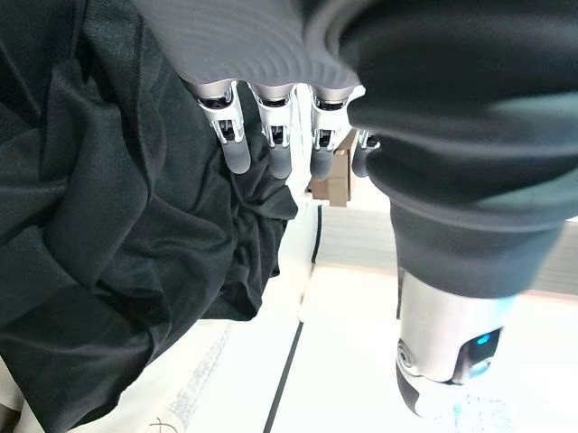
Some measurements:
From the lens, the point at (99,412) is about 26 cm away.
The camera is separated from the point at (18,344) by 21 cm.
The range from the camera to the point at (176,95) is 26 cm.
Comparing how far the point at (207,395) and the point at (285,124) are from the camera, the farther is the point at (207,395).
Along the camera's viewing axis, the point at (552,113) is 4 cm out.
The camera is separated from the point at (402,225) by 6 cm.
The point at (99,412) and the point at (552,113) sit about 35 cm from each other.
